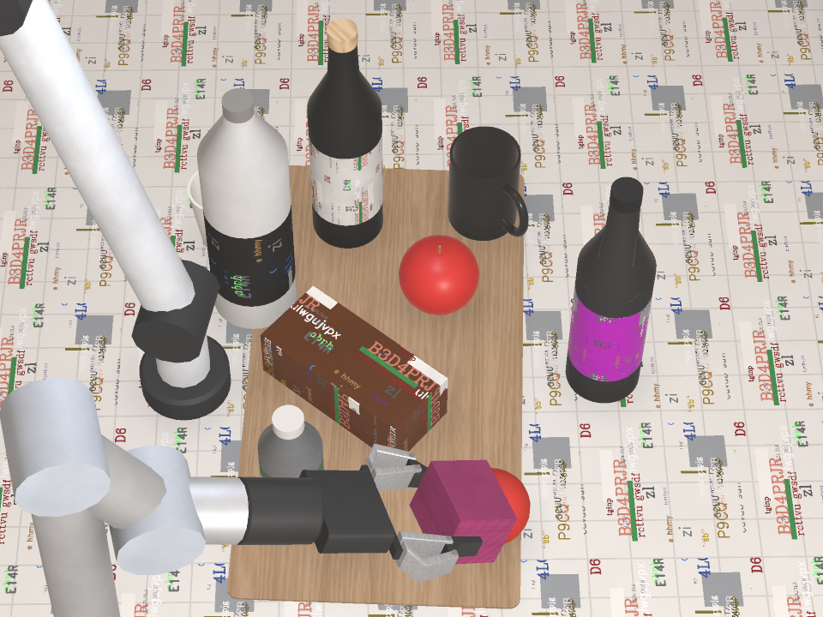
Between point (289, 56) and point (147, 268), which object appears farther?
point (289, 56)

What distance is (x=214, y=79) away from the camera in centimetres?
248.4

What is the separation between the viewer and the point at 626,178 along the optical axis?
201.5cm

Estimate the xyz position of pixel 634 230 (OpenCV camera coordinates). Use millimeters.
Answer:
(208, -72, 2040)

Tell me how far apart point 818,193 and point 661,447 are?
38.1cm

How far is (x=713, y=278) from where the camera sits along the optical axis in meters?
2.323

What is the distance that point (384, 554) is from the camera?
2.124 meters

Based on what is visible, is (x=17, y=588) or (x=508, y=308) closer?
(x=17, y=588)

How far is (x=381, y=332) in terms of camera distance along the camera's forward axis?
2197 mm

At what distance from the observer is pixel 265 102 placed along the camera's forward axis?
8.083 feet

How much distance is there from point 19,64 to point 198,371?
45.7 centimetres

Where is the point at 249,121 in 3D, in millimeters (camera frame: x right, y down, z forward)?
(-152, -177, 2060)

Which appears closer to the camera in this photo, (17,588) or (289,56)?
(17,588)

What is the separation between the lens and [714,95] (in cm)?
247.3

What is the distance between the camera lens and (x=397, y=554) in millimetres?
1763

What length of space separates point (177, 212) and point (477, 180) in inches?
13.42

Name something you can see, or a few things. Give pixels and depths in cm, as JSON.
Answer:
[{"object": "bottle", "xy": [611, 302], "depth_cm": 208.7}]

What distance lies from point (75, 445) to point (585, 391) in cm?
77.8
